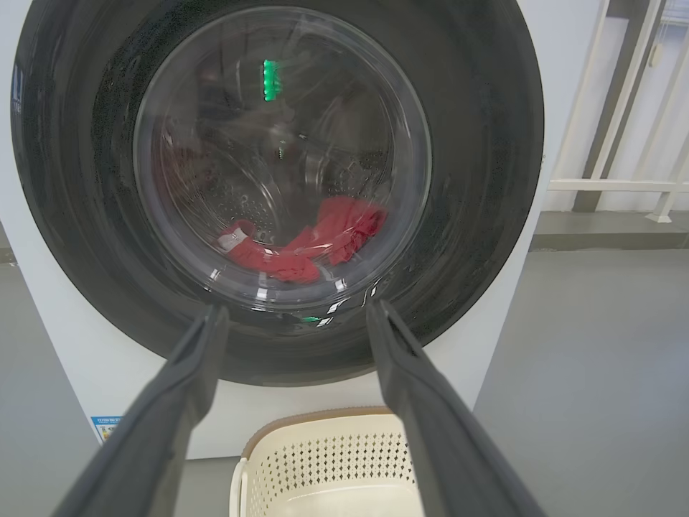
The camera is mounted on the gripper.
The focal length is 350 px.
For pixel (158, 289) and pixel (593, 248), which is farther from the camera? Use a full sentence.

Looking at pixel (158, 289) and pixel (593, 248), the one further back is pixel (593, 248).

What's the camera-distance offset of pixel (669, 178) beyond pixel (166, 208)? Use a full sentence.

Relative to the camera, pixel (669, 178) is deeper than pixel (166, 208) by 91.7 centimeters.

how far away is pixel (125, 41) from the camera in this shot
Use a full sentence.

Measured from the camera, pixel (125, 41) is 24.6 centimeters away.

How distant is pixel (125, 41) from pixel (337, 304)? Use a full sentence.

The distance from pixel (337, 304) to pixel (125, 41) is 31.4 centimeters.

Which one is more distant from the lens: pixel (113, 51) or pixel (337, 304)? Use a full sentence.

Between pixel (337, 304) and pixel (113, 51), the one that lies farther from the camera is pixel (337, 304).

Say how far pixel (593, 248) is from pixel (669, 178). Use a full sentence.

Pixel (593, 248) and pixel (669, 178) are 34.3 centimeters apart.

